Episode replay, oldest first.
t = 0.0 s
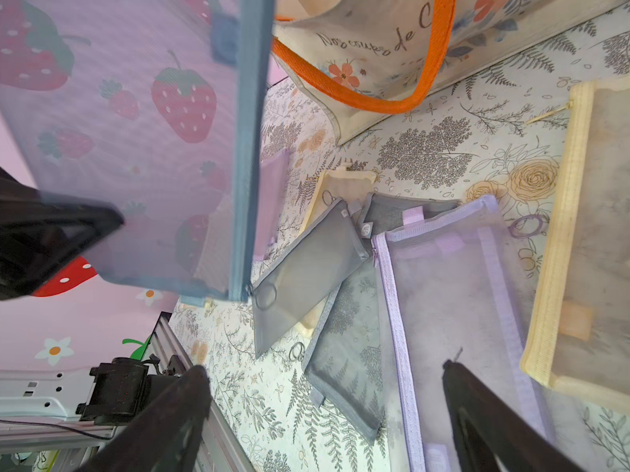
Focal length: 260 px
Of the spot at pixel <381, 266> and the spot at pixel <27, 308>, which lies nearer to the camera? the spot at pixel <381, 266>
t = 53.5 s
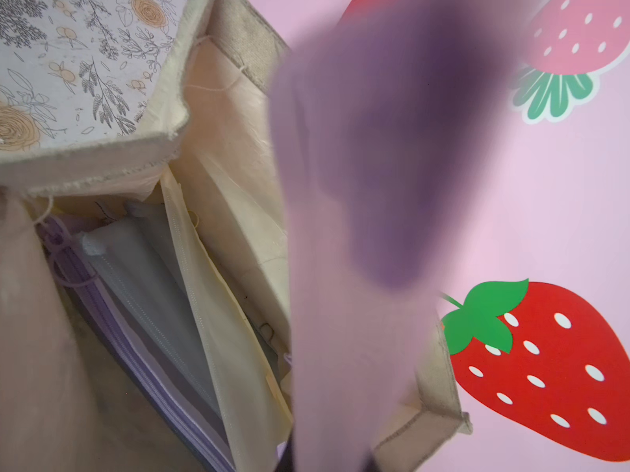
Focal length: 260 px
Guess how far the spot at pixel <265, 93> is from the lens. 0.165 m.
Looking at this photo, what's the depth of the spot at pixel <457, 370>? Estimated at 0.329 m.
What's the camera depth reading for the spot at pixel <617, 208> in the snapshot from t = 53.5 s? That's 0.198 m.
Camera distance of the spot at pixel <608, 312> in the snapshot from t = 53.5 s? Roughly 0.219 m from the viewpoint.
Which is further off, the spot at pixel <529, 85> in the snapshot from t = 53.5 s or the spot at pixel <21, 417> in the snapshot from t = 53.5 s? My answer is the spot at pixel <529, 85> in the snapshot from t = 53.5 s.
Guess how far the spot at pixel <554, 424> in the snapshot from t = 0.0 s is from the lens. Its depth is about 0.171 m.
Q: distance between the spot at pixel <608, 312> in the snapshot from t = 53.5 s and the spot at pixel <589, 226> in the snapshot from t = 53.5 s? They're about 0.074 m apart.
